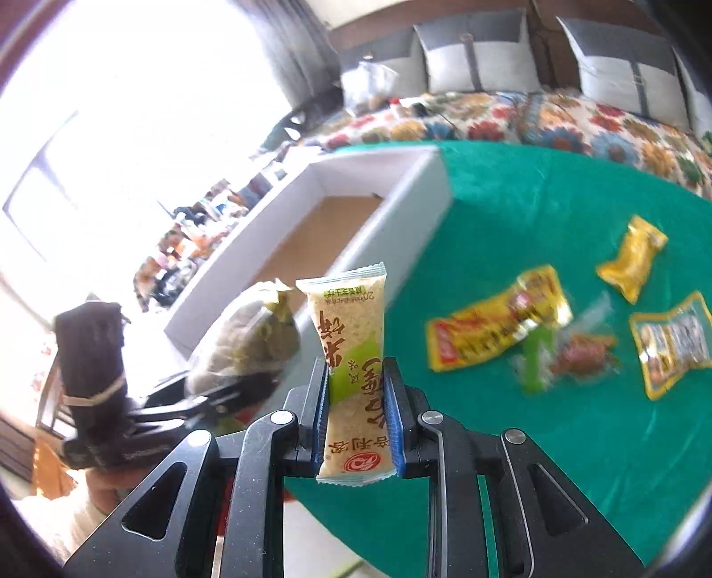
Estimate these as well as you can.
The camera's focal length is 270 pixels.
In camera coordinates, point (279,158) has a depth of 40.3 inches.
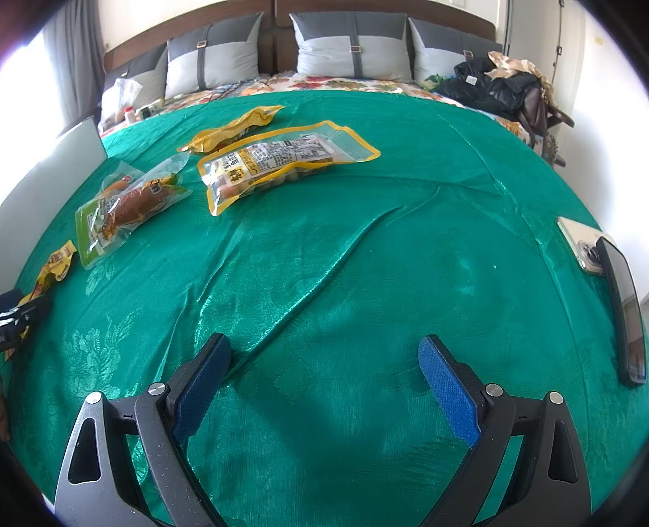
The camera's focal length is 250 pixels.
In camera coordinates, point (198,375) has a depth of 3.1 inches.
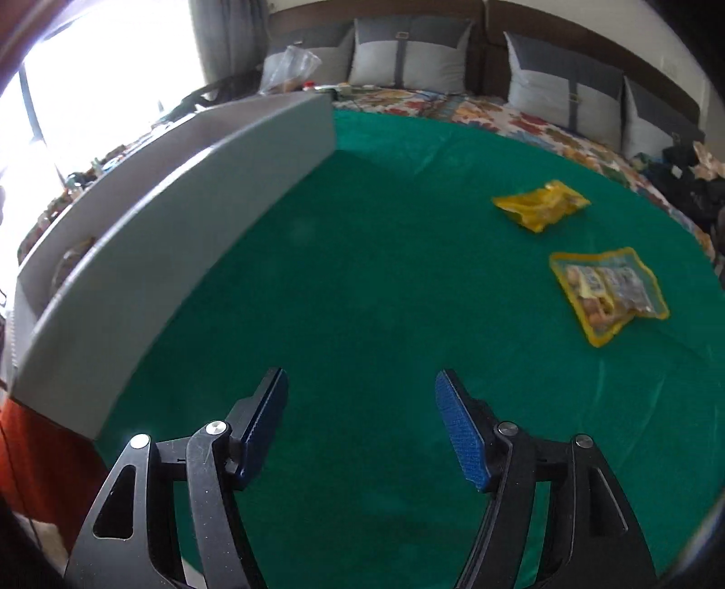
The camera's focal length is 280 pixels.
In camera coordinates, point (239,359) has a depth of 7.4 inches.
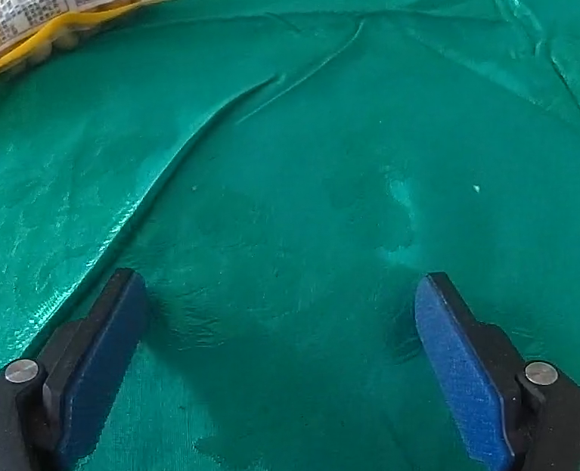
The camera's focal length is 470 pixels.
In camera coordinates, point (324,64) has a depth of 6.6 inches.
